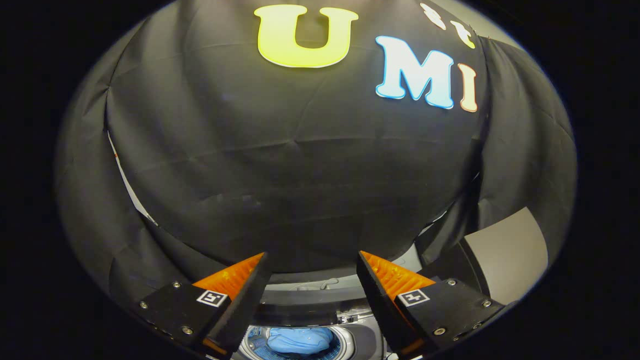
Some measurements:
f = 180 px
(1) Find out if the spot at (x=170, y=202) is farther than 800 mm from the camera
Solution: no
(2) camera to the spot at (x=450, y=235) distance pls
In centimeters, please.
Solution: about 94.0 cm
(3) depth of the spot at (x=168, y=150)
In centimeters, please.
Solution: about 36.6 cm
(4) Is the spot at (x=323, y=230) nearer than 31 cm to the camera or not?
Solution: no
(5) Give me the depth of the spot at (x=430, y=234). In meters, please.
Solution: about 1.067 m
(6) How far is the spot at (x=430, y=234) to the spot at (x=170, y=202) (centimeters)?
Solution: about 148.6 cm
